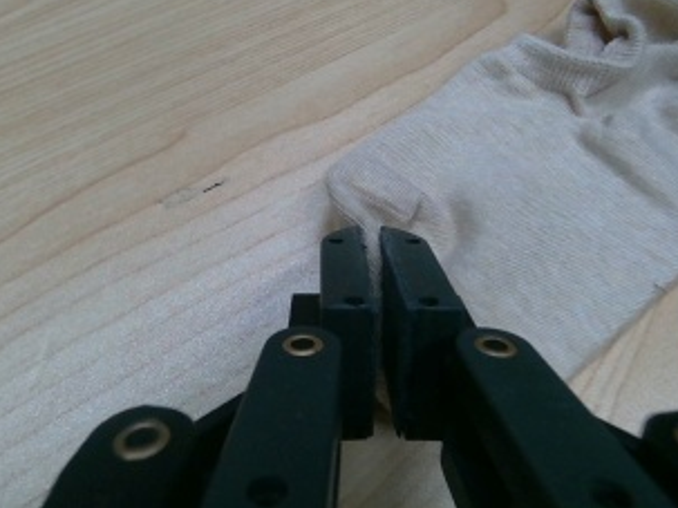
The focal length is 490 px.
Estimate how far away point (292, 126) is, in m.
0.144
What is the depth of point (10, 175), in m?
0.128
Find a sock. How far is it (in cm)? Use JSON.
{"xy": [567, 168], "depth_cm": 12.7}
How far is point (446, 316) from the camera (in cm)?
7.4
